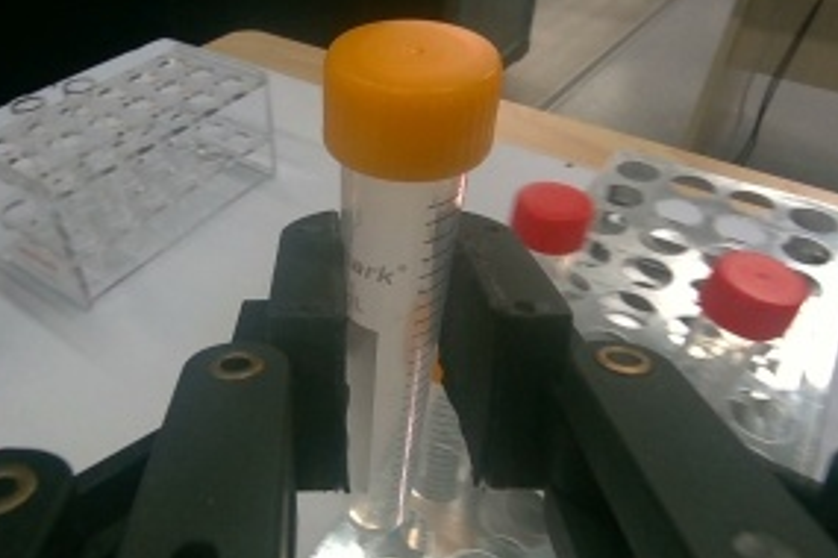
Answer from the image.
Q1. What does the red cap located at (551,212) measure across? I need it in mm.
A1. Approximately 20 millimeters

